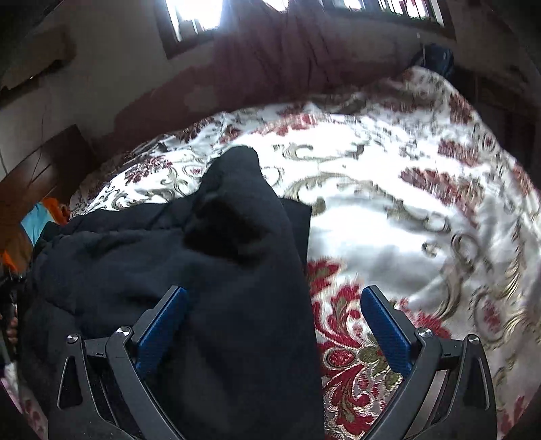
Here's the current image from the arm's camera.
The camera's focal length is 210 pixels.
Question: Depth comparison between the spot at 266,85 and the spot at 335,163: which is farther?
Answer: The spot at 266,85

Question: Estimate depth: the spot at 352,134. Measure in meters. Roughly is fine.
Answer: 0.30 m

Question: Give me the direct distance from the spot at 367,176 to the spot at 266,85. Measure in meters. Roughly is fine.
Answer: 0.93 m

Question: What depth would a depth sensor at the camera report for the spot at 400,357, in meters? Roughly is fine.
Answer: 0.06 m

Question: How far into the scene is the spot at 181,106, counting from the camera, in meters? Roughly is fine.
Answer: 0.96 m

